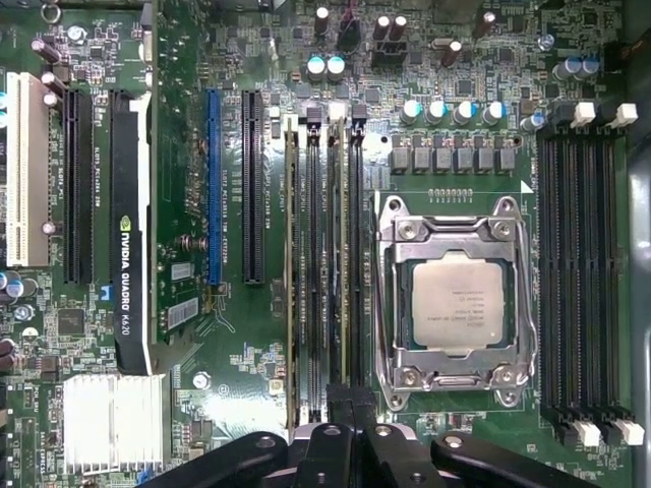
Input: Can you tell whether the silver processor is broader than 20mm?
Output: yes
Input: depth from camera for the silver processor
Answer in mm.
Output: around 189mm
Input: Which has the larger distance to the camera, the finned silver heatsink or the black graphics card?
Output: the finned silver heatsink
